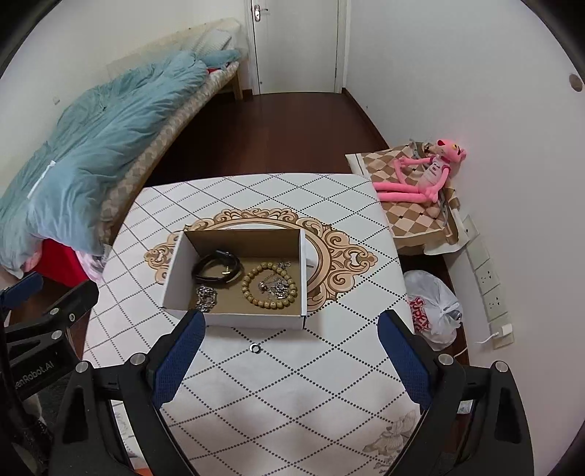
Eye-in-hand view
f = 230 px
* **depth of pixel (397,143):** 1071 mm
* **pixel (397,143) distance from pixel (273,289):** 1171 mm
* **measured depth of pixel (277,274):** 341 mm
* **pixel (411,249) depth estimate:** 682 mm
